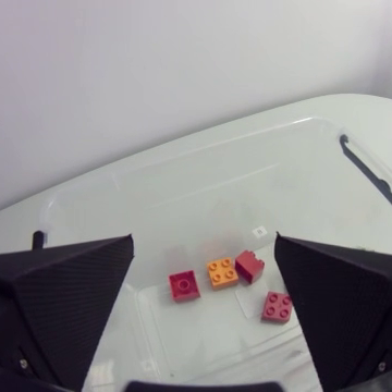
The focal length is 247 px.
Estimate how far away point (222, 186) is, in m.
0.23
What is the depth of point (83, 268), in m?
0.06
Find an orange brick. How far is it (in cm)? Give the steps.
Position in the image: (221, 271)
Opposite edges: (208, 277), (234, 269)
Apparent size = sqrt((234 - 208)^2 + (277 - 269)^2) = 27 px
Physical size ≈ 3.3 cm
Depth = focal length * physical size / apparent size = 247 * 3.3 / 27 = 30.2 cm
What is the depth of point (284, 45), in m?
0.48
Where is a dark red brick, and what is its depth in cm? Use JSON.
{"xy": [248, 267], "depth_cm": 27.4}
